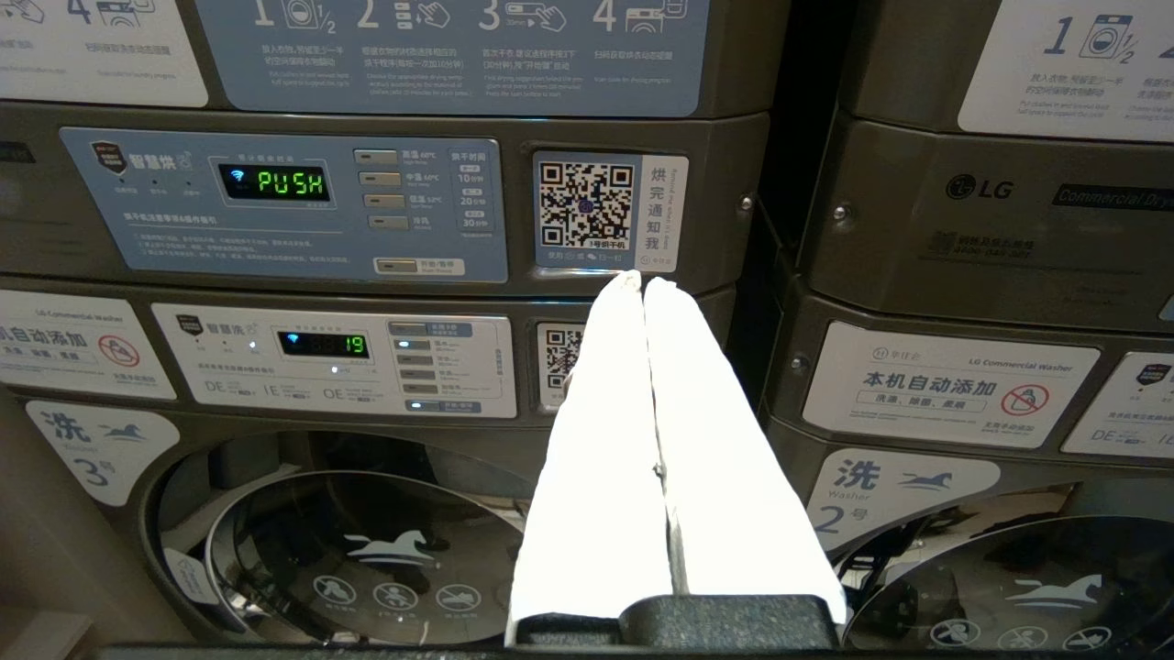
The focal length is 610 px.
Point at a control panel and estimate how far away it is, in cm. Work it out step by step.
Location: (284, 209)
Endpoints: (94, 200), (502, 212)
Size in pixels = √((502 - 94)² + (212 - 200)²) = 408 px
Actual size ≈ 28.0 cm
Distance = focal length · actual size / size in pixels = 610 · 28.0 / 408 = 41.9 cm
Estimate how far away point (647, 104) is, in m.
0.361
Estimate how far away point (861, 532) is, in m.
0.580
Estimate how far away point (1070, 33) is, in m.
0.319
